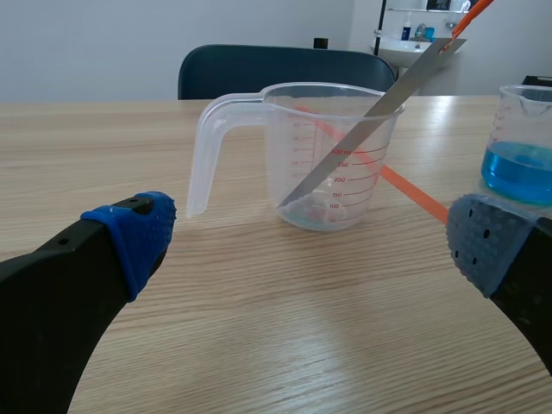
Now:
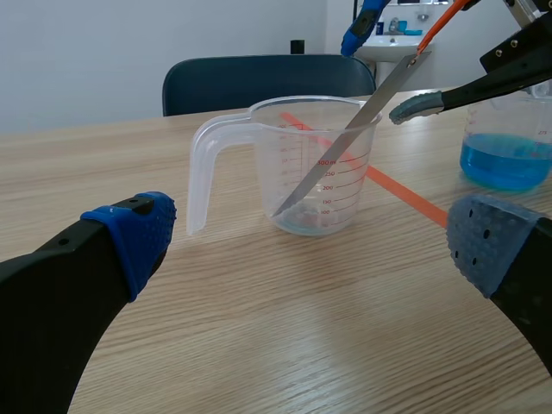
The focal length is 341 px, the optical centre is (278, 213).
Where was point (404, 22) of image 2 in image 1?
[431, 29]
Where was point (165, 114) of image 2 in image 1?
[179, 97]
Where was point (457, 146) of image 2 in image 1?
[480, 153]
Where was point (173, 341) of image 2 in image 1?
[157, 328]
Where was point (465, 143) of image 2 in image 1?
[489, 149]
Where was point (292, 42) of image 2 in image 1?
[316, 39]
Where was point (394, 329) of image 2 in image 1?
[397, 338]
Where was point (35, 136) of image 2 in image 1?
[47, 108]
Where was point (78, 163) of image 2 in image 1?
[85, 137]
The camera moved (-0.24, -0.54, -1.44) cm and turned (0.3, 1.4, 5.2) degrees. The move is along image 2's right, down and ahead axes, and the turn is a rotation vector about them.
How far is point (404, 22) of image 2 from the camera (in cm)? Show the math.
In image 1: (431, 29)
Lens distortion: small
Corrected for the turn = (431, 29) rotated by (-0.3, -1.4, -5.2) degrees = (404, 21)
Shift in y = 21 - 22 = -1 px, too small to triangulate
Depth: about 222.9 cm
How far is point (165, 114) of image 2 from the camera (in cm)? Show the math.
In image 1: (179, 97)
Lens distortion: small
Corrected for the turn = (179, 97) rotated by (-0.3, -1.4, -5.2) degrees = (160, 108)
Shift in y = 108 - 114 = -6 px, too small to triangulate
Depth: about 63.9 cm
